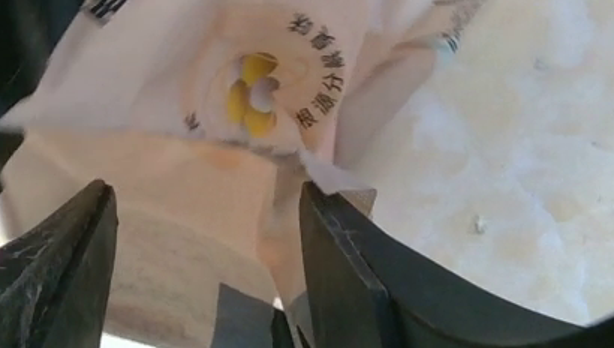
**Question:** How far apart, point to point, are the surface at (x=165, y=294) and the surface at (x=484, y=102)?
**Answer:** 5.8 in.

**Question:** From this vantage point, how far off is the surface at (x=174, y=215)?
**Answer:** 5.9 in.

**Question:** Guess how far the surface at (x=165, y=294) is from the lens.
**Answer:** 5.9 in.

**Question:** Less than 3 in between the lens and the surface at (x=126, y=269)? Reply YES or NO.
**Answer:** NO.

